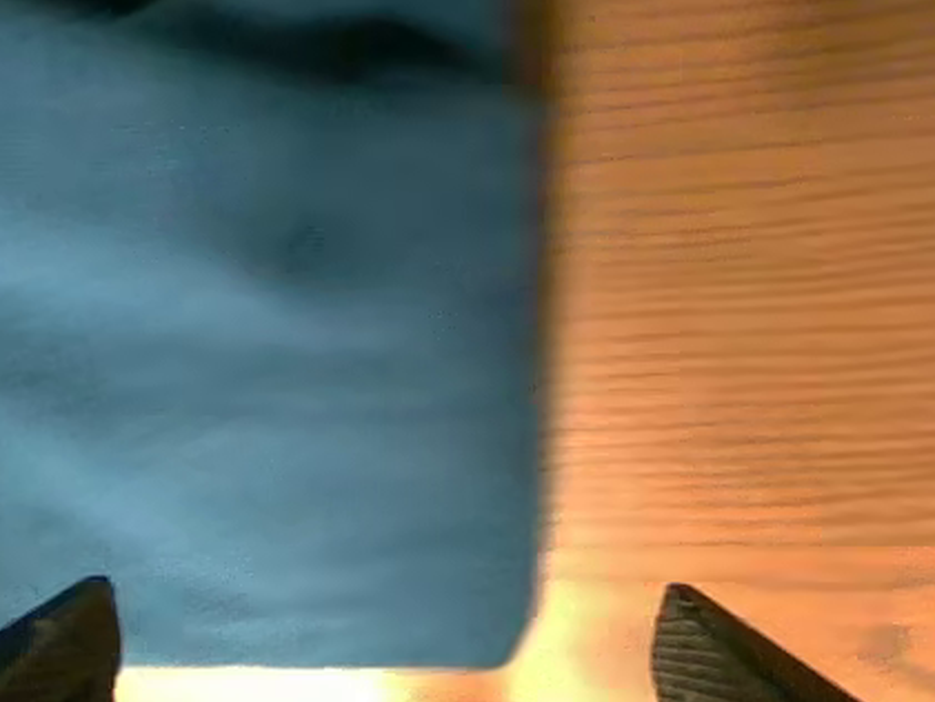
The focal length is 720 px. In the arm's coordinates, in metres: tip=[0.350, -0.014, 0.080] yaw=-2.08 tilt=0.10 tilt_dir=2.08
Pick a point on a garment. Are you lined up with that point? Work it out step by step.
Garment: at (112, 254)
Spot straight below the gripper: (412, 327)
Gap right in the picture ~ -0.071 m
Gap up in the picture ~ 0.018 m
Picture right, in the arm's axes = (cos(yaw), sin(yaw)) = (cos(-2.08), sin(-2.08)) = (-0.487, -0.873)
Picture up, in the arm's axes = (-sin(yaw), cos(yaw)) = (0.873, -0.487)
Move = gap right * picture right + gap up * picture up = -0.071 * (-0.487, -0.873) + 0.018 * (0.873, -0.487) = (0.050, 0.053) m
Target = tip + move = (0.350, -0.014) + (0.050, 0.053) = (0.400, 0.039) m
Length of the move = sqrt(0.050**2 + 0.053**2) = 0.073 m
Lined up (within 0.02 m)? 0.073 >= 0.02, so no
